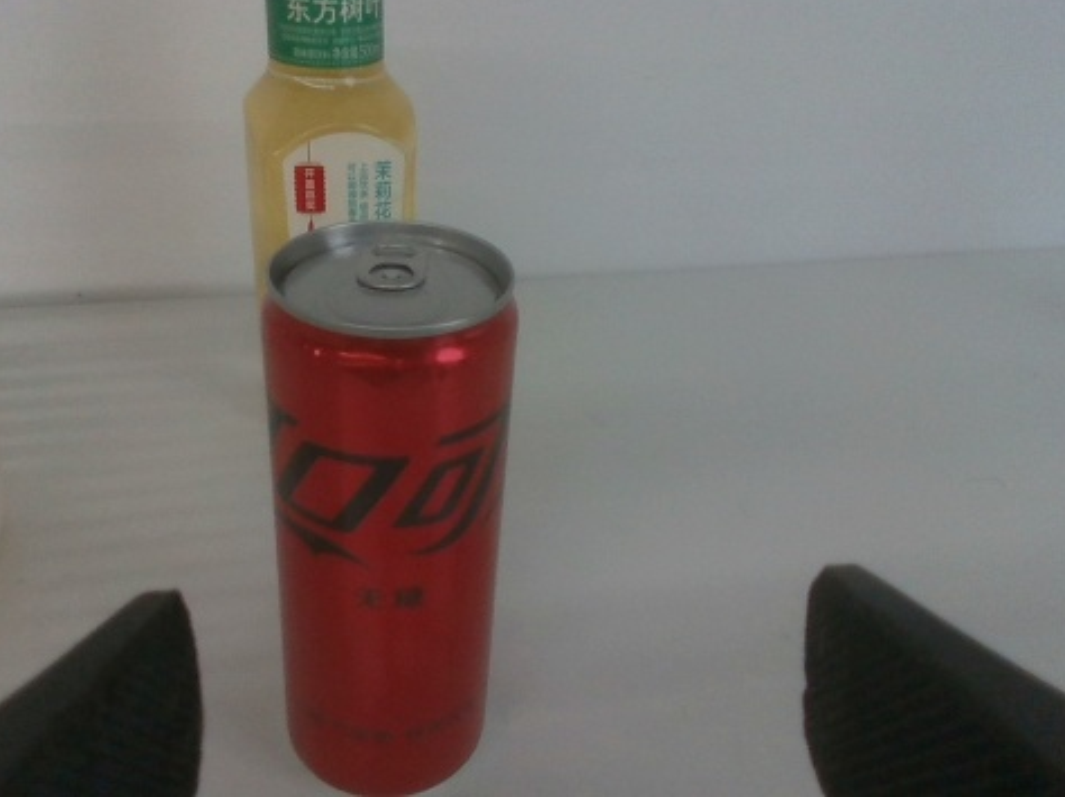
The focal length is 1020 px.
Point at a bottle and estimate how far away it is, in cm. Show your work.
Pixel: (329, 108)
Opposite edges: (248, 141), (414, 141)
Apparent size = 414 - 248 = 166 px
Physical size ≈ 6.1 cm
Depth = focal length * physical size / apparent size = 1020 * 6.1 / 166 = 37.5 cm
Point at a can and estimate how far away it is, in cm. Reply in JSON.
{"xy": [389, 310], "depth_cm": 21.6}
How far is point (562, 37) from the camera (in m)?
0.52
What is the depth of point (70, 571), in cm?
35.0
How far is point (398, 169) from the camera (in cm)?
38.3
